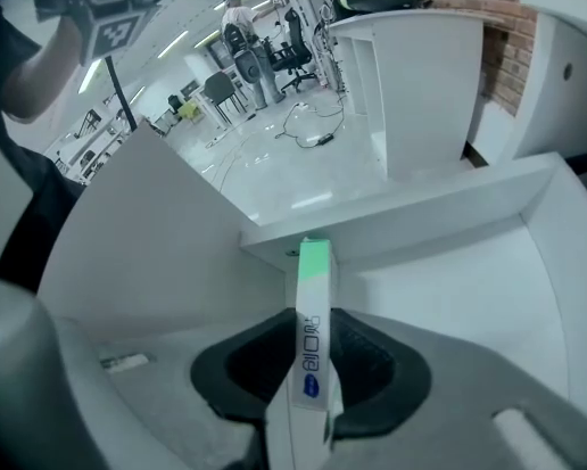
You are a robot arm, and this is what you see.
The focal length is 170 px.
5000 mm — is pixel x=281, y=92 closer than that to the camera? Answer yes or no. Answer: Yes
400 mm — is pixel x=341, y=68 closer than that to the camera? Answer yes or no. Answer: No
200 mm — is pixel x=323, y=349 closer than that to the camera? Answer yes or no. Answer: Yes
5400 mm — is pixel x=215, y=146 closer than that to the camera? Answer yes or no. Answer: Yes
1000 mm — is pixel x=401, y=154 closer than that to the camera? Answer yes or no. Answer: Yes
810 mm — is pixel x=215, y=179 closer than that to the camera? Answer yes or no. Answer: No
